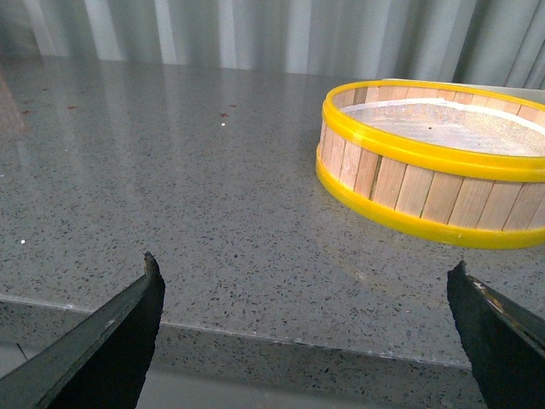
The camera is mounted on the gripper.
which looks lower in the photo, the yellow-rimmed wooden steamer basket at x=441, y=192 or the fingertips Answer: The fingertips
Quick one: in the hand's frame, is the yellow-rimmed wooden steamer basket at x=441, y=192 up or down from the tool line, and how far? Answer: Down 1.2 in
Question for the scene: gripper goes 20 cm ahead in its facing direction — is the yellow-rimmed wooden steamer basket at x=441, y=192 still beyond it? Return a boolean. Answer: False
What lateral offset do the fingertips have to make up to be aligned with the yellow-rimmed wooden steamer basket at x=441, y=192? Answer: Right 4.0 in
